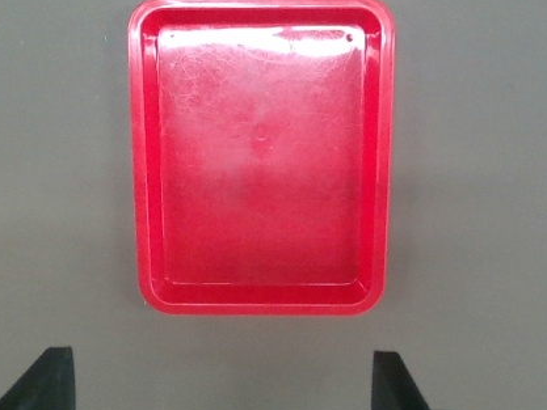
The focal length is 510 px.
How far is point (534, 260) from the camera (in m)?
0.565
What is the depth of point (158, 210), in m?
0.552
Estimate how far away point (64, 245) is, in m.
0.572
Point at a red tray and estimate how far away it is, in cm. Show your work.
Position in the image: (263, 93)
Edges: (134, 154), (388, 154)
Size in pixels = 388 − 134 = 254 px
Actual size ≈ 26.2 cm
Depth = focal length × actual size ÷ size in pixels = 510 × 26.2 ÷ 254 = 52.6 cm
